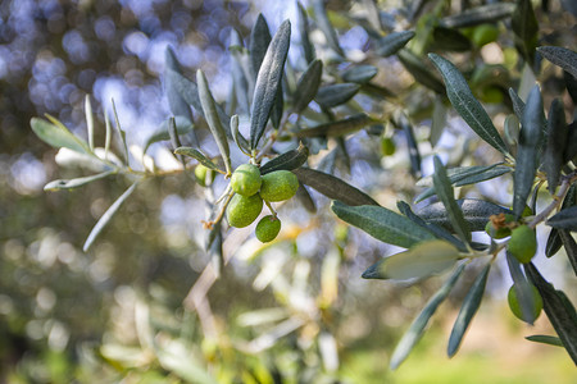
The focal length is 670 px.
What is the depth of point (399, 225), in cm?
33.2
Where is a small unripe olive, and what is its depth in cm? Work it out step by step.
Position in the image: (278, 186)
Opposite edges: (260, 191), (298, 179)
Size in the image = √((298 − 260)² + (191 − 179)²) = 40 px
Actual size ≈ 2.0 cm
Distance from the camera = focal length × actual size ÷ size in the image = 670 × 2.0 ÷ 40 = 33.5 cm
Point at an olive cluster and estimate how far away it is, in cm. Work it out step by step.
Position in the image: (255, 197)
Opposite edges: (246, 225), (272, 172)
Size in the image = √((272 − 246)² + (225 − 172)²) = 59 px
Actual size ≈ 3.0 cm
Distance from the camera = focal length × actual size ÷ size in the image = 670 × 3.0 ÷ 59 = 34.1 cm
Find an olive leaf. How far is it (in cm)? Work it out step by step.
Position in the image: (527, 150)
Opposite edges: (517, 216), (537, 86)
Size in the image = √((537 − 517)² + (216 − 86)²) = 132 px
Actual size ≈ 6.3 cm
Distance from the camera = focal length × actual size ÷ size in the image = 670 × 6.3 ÷ 132 = 32.0 cm
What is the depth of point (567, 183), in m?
0.352
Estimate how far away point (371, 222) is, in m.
0.335
